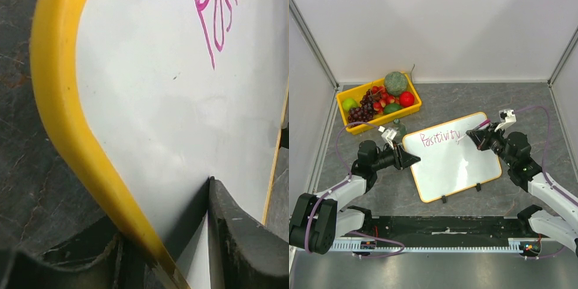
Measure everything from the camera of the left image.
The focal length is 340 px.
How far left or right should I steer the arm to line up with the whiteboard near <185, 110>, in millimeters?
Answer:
right: 4 millimetres
